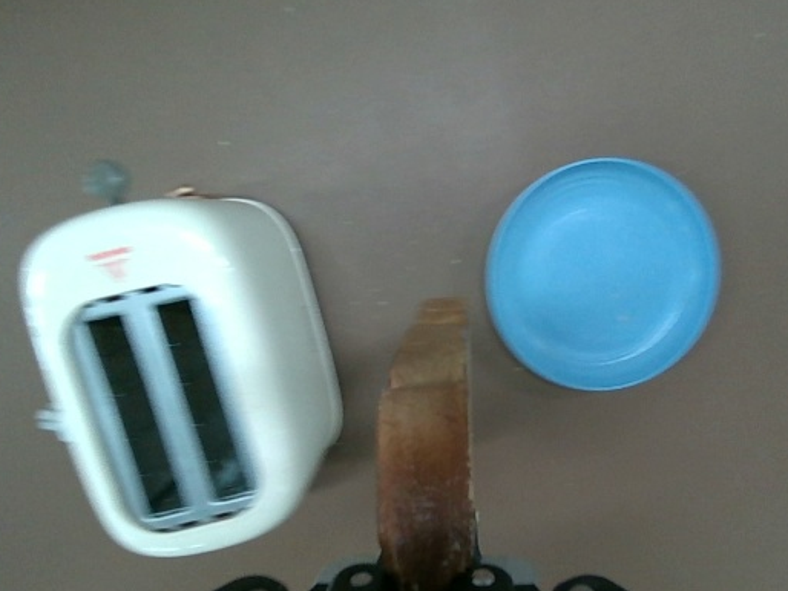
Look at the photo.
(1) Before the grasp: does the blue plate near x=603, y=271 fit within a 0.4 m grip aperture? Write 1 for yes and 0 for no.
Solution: 1
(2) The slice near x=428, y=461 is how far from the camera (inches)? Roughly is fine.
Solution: Maybe 5 in.
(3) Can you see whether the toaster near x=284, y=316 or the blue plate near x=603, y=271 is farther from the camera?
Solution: I think the blue plate.
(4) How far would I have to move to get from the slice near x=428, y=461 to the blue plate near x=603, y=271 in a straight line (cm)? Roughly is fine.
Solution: Just about 42 cm.
